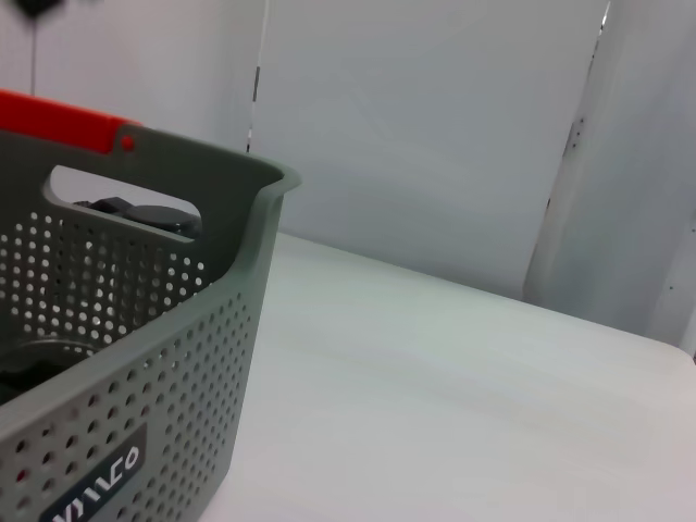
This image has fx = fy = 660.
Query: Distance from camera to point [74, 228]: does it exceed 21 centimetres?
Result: Yep.
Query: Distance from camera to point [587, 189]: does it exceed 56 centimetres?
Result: Yep.
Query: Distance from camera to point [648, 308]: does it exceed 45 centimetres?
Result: Yep.
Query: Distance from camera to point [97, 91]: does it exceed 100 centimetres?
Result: Nope.
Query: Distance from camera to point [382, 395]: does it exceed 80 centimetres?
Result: Nope.
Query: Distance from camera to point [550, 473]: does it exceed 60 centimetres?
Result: Nope.
